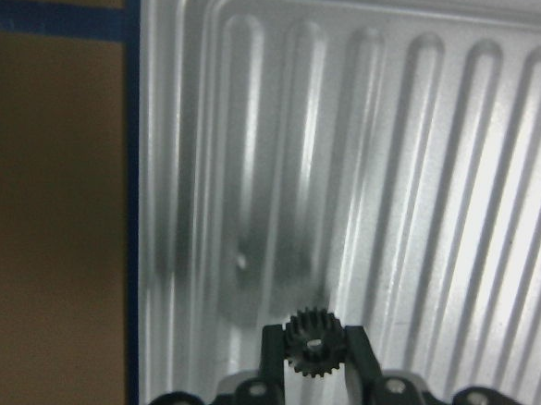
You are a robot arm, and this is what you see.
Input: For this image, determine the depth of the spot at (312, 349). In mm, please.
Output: Around 141 millimetres.
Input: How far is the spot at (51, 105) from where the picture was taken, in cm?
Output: Around 14.6 centimetres.
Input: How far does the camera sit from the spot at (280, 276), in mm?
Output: Around 164 millimetres.
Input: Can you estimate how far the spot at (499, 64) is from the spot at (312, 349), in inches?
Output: Around 4.5 inches.
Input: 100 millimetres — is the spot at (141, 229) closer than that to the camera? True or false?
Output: False.
